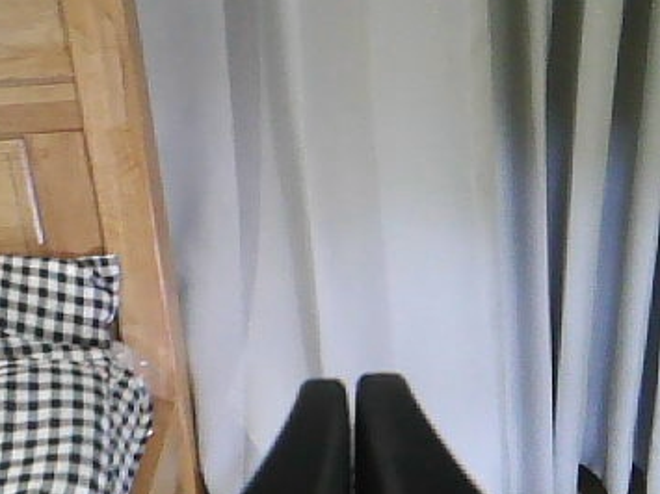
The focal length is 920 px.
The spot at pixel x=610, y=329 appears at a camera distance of 51.3 inches.
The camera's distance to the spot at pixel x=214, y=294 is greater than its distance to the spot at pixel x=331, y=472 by 40.1 inches.
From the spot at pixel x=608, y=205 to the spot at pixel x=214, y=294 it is 21.2 inches.
